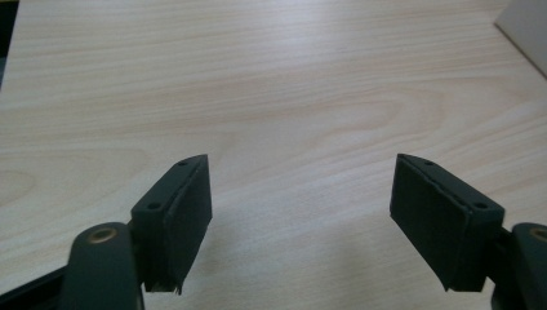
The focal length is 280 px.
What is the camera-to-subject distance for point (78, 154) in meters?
0.13

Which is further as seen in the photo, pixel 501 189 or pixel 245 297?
pixel 501 189

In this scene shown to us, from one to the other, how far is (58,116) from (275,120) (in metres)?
0.11

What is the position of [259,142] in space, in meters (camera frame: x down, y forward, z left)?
(-0.006, 0.144, 0.007)

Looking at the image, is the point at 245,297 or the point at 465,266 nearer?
the point at 465,266

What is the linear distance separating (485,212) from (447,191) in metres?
0.01

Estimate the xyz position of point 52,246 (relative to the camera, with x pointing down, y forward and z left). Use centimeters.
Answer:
(3.7, 11.5, 9.1)

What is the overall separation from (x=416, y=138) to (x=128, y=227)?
0.14m

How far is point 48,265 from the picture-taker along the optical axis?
0.11 metres

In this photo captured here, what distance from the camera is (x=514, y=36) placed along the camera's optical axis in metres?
0.19

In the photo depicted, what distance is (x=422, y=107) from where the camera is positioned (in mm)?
162

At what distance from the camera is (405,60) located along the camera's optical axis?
0.18 meters

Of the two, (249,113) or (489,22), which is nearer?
(249,113)

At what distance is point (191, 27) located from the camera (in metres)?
0.18

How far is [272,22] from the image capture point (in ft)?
0.61

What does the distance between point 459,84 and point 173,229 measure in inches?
7.31

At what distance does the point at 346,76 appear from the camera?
0.554 feet
